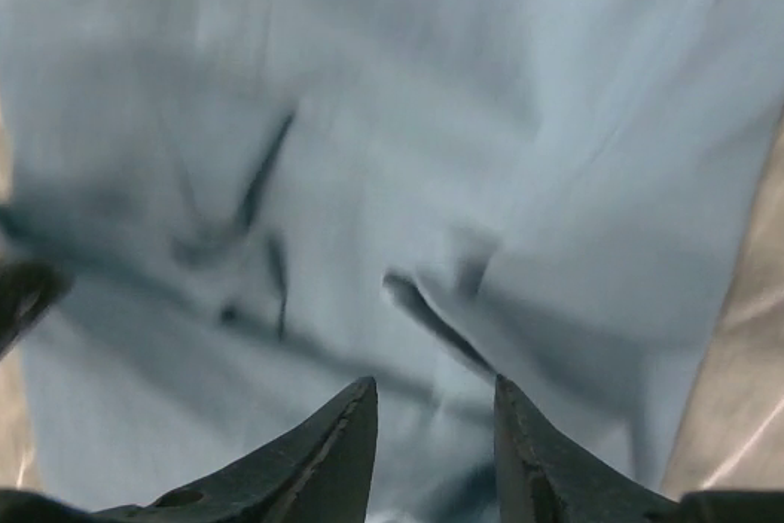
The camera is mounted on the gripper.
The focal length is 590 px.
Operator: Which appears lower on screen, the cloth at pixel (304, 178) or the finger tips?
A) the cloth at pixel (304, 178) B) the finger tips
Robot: B
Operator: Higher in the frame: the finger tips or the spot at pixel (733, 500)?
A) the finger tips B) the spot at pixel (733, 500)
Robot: A
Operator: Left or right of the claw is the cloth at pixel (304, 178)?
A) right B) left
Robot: B
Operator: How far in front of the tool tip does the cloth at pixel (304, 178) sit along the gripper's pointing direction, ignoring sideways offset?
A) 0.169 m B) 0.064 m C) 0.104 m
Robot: C
